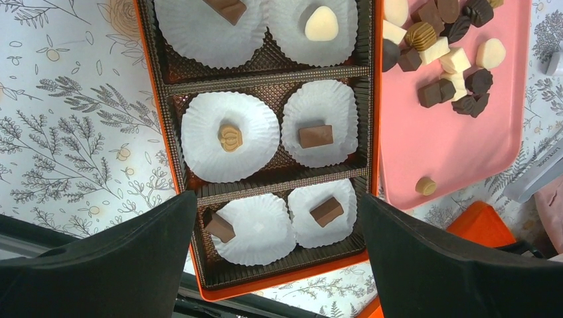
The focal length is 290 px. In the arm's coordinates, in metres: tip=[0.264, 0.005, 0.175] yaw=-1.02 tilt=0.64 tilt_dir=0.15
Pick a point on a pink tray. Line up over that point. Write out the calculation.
Pink tray: pixel (454, 148)
Going straight down, the gripper lands at: (239, 140)
Offset right in the picture ~ 0.293 m
Offset up in the picture ~ -0.031 m
Picture right, in the arm's axes = (cos(yaw), sin(yaw)) = (cos(-1.02), sin(-1.02)) = (0.523, -0.852)
Picture up, in the arm's axes = (-sin(yaw), cos(yaw)) = (0.852, 0.523)
Move = offset right * picture right + offset up * picture up = 0.293 * (0.523, -0.852) + (-0.031) * (0.852, 0.523) = (0.127, -0.266) m
New position = tip + move = (0.264, 0.005) + (0.127, -0.266) = (0.391, -0.261) m
Distance to move = sqrt(0.127**2 + (-0.266)**2) = 0.295 m
Lined up already (within 0.02 m)? 0.295 >= 0.02, so no
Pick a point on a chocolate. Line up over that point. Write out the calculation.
Chocolate: pixel (329, 210)
Going straight down, the gripper lands at: (239, 140)
Offset right in the picture ~ 0.101 m
Offset up in the picture ~ -0.089 m
Picture right, in the arm's axes = (cos(yaw), sin(yaw)) = (cos(-1.02), sin(-1.02)) = (0.523, -0.852)
Picture up, in the arm's axes = (-sin(yaw), cos(yaw)) = (0.852, 0.523)
Move = offset right * picture right + offset up * picture up = 0.101 * (0.523, -0.852) + (-0.089) * (0.852, 0.523) = (-0.023, -0.133) m
New position = tip + move = (0.264, 0.005) + (-0.023, -0.133) = (0.241, -0.128) m
Distance to move = sqrt((-0.023)**2 + (-0.133)**2) = 0.135 m
Lined up already (within 0.02 m)? 0.135 >= 0.02, so no
